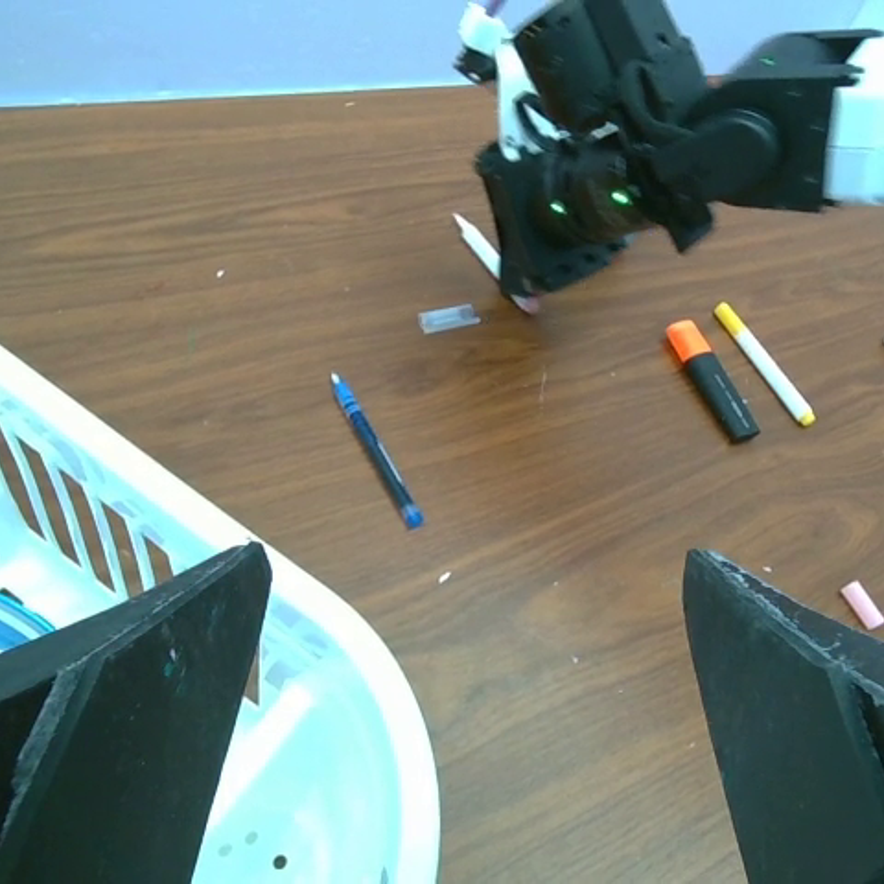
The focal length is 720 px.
(1) To get farther from the pink cap @ (855,593), which way should the gripper slide sideways in the camera's view, left or right?
a) left
b) right
Solution: a
(2) Bucketing x into two bins where bin 0 is the right half, which does the pink cap @ (855,593) fall in, column 1 or column 0?
a) column 0
b) column 1
Solution: a
